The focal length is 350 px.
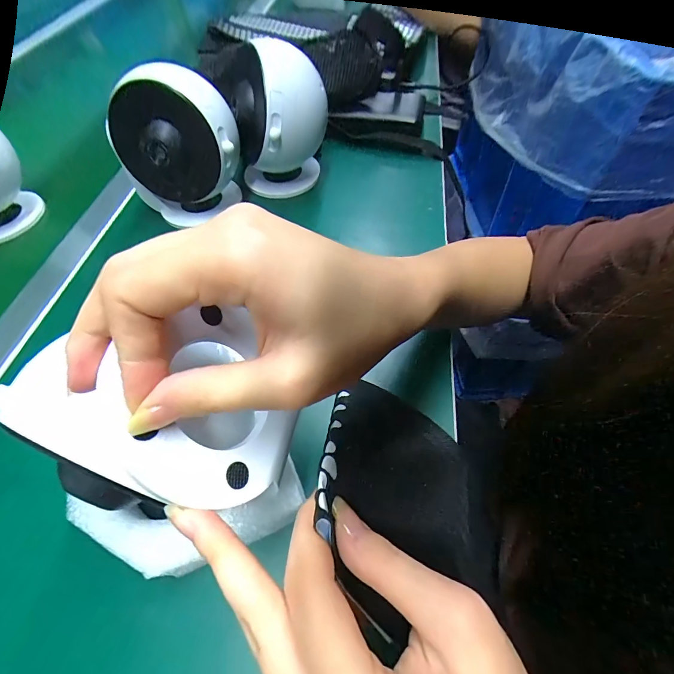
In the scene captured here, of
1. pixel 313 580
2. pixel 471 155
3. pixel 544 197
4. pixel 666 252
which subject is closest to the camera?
pixel 313 580

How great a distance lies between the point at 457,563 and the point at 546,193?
374mm

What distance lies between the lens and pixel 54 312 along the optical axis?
334 mm

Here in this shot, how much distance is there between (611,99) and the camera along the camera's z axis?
28.0cm

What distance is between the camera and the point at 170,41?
24.85 inches

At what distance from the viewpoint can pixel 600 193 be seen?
1.052 feet

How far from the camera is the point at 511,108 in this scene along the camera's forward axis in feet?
1.389

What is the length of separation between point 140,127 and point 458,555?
440mm

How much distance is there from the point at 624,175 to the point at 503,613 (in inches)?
14.48

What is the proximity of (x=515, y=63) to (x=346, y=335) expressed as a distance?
1.607 feet

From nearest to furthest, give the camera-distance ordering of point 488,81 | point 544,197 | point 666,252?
point 666,252, point 544,197, point 488,81

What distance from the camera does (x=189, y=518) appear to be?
11.6 centimetres

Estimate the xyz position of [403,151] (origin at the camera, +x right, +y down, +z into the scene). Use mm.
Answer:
(79, -222, 418)

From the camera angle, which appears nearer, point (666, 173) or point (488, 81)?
point (666, 173)

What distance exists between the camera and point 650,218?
7.95 inches

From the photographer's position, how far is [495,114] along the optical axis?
0.472 m

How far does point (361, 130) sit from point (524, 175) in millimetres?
202

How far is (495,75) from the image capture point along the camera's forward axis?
0.458 m

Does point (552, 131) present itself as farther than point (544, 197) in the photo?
No

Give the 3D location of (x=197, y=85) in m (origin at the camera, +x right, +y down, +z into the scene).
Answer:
(-0.115, -0.208, 0.289)

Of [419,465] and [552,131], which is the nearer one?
[419,465]

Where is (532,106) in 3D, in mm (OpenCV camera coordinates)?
(214, -252, 385)

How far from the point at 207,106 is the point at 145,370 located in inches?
10.88
